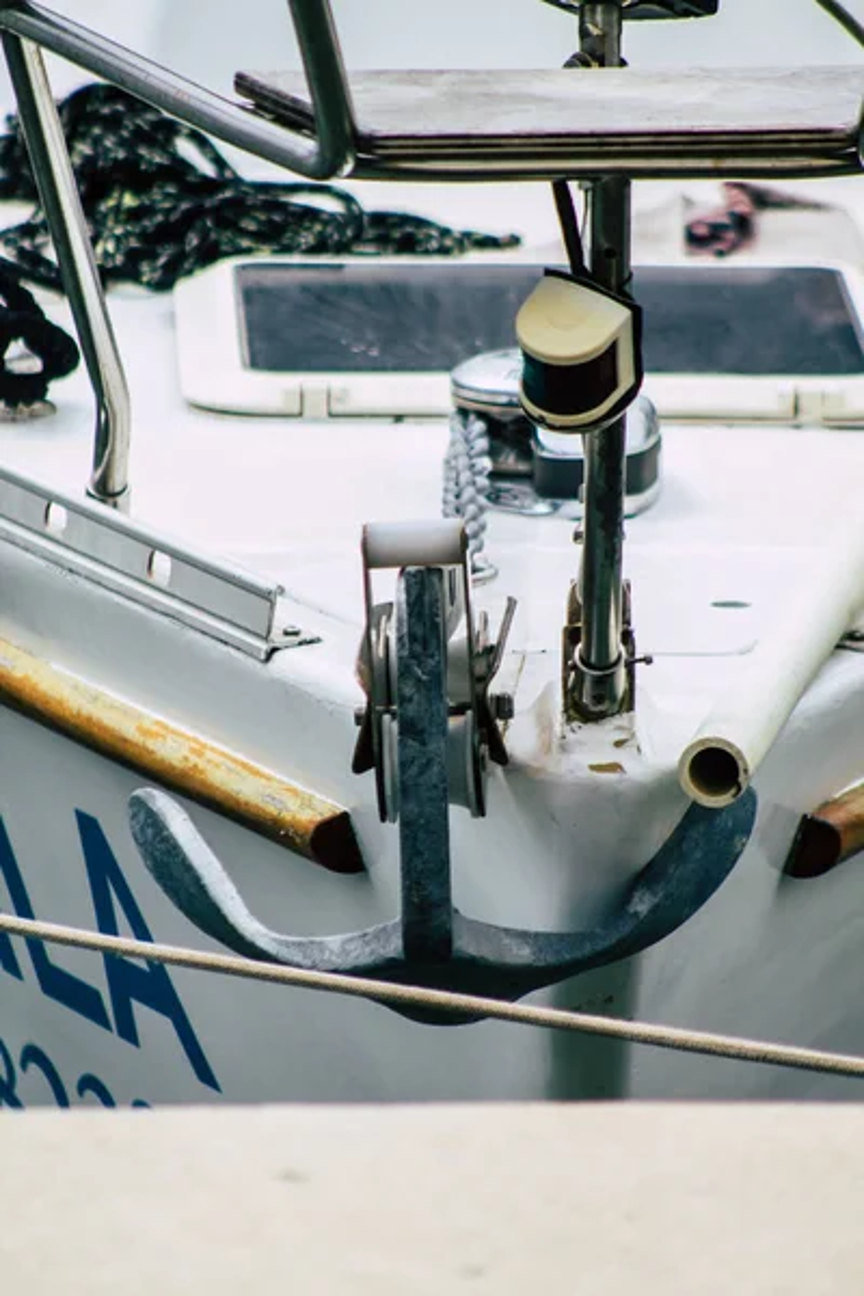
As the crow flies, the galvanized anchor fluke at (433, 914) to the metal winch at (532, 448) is 0.5 m.
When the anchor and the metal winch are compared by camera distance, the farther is the metal winch.
